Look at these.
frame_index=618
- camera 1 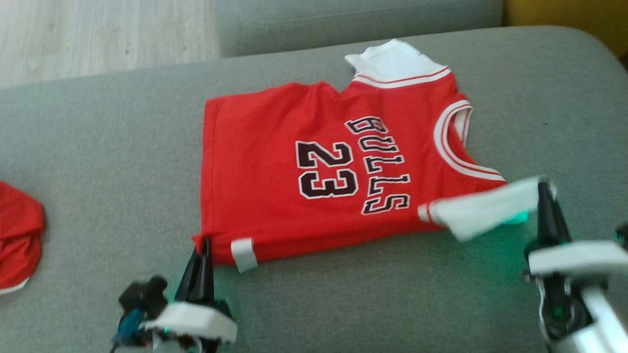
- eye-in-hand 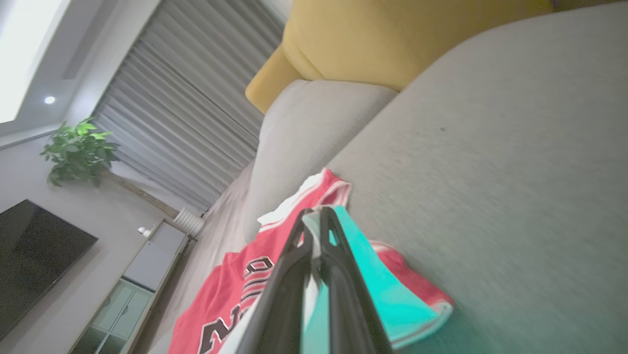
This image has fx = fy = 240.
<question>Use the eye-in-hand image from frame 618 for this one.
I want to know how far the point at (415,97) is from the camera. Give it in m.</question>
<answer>0.33 meters</answer>
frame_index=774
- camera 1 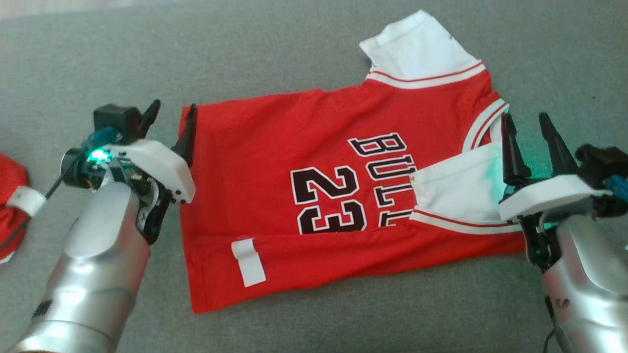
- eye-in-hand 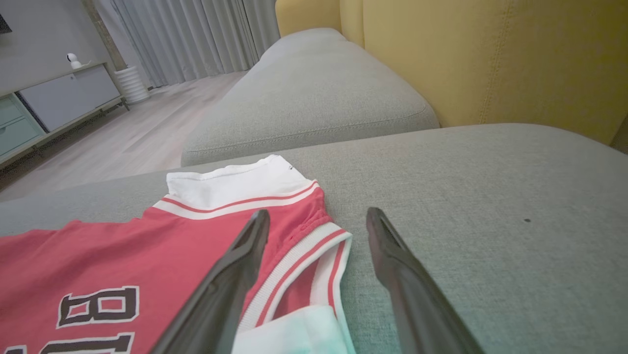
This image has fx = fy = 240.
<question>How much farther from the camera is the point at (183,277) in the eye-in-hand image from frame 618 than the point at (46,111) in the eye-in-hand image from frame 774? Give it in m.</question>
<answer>0.73 meters</answer>
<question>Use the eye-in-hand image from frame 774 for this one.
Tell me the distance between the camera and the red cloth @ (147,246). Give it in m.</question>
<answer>0.19 meters</answer>
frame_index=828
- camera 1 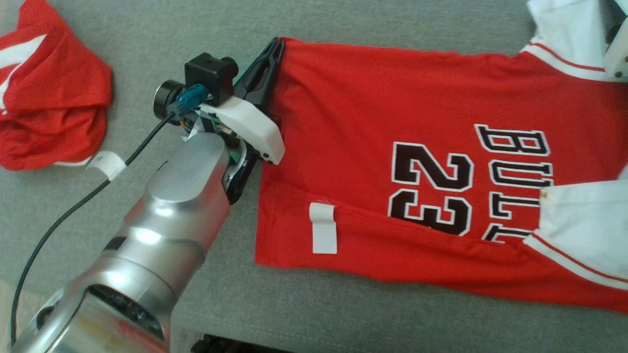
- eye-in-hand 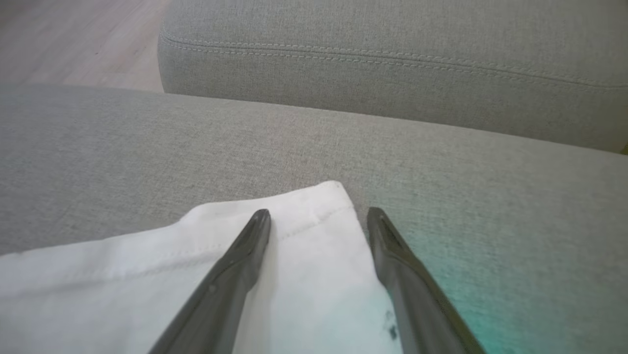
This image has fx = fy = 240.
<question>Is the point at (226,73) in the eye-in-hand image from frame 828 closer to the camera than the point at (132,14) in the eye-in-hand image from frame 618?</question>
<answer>yep</answer>
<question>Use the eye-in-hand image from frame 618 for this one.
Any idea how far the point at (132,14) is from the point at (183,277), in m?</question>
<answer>3.02 meters</answer>
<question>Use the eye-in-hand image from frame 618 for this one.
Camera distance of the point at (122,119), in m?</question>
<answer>3.29 meters</answer>
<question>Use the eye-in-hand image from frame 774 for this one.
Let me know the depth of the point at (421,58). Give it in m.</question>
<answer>0.58 meters</answer>
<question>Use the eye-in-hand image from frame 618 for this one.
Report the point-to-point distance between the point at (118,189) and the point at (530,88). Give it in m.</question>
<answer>3.99 meters</answer>
